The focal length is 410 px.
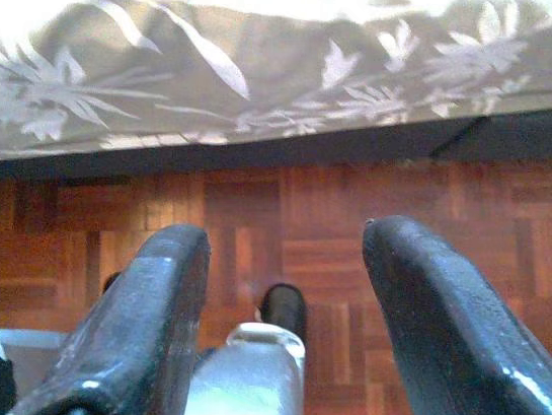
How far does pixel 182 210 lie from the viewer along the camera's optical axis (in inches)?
28.12

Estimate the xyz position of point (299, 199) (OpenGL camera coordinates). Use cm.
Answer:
(4.0, 1.4, -69.8)

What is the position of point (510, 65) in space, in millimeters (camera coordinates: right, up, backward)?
(201, 121, -341)

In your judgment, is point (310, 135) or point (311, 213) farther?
point (311, 213)

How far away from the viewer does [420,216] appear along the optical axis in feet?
2.251

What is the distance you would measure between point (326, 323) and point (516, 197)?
0.391 metres

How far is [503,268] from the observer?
68.1 cm

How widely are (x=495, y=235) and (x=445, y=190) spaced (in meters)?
0.117

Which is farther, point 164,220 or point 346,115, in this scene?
point 164,220

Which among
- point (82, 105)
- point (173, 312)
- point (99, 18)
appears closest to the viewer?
point (173, 312)

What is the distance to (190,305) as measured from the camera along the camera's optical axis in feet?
0.262

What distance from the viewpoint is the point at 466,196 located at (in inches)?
27.00

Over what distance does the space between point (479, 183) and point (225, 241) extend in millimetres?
450

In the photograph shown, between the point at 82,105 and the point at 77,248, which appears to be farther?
the point at 77,248

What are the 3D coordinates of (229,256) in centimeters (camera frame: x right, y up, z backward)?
(-8.1, -8.5, -70.3)

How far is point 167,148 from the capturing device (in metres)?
0.500

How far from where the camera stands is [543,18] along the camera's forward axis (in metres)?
0.291

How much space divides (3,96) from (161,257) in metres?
0.386

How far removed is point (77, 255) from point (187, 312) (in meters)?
0.739

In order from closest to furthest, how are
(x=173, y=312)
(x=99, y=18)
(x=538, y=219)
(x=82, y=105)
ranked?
(x=173, y=312), (x=99, y=18), (x=82, y=105), (x=538, y=219)

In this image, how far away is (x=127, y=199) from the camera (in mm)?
725

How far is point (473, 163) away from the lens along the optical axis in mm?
687

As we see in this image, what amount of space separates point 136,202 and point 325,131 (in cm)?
42.0
